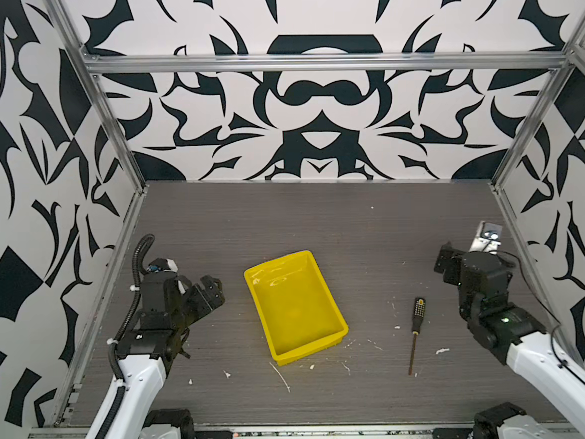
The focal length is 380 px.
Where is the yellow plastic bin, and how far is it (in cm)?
(298, 314), 95.5 cm
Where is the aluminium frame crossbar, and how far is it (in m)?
(85, 62), 0.935 m
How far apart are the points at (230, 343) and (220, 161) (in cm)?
58.4
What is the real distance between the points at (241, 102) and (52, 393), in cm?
84.8
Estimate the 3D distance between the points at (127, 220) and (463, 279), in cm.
101.2
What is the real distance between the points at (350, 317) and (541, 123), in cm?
76.5
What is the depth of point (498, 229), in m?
0.681
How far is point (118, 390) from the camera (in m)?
0.501
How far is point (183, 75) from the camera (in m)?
0.998
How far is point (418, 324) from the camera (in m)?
0.916
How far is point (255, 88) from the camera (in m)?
1.033
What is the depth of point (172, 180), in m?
1.264
